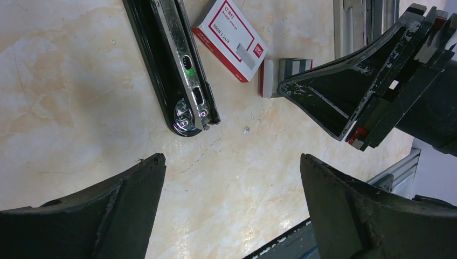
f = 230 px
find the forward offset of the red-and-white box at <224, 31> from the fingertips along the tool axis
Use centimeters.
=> 9.7 centimeters
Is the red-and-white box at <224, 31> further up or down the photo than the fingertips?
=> up
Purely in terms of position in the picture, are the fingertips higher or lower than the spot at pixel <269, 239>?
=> higher
